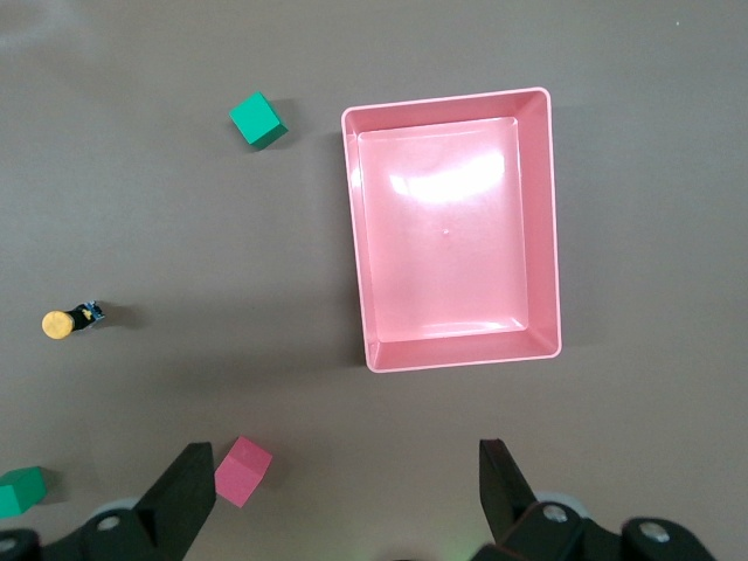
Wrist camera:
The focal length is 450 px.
Input: The green cube at 255,117 is how far from the camera?
Output: approx. 0.577 m
Input: Ignore everything else; how wide is the pink plastic tray?
Output: approx. 0.249 m
Input: Tell me the distance from the camera to the pink plastic tray.
Output: approx. 0.623 m
Input: Teleop here, how wide is the pink cube at 242,468 so I can set the jaws?
Output: approx. 0.060 m
Input: How broad is the green cube at 255,117?
Output: approx. 0.050 m
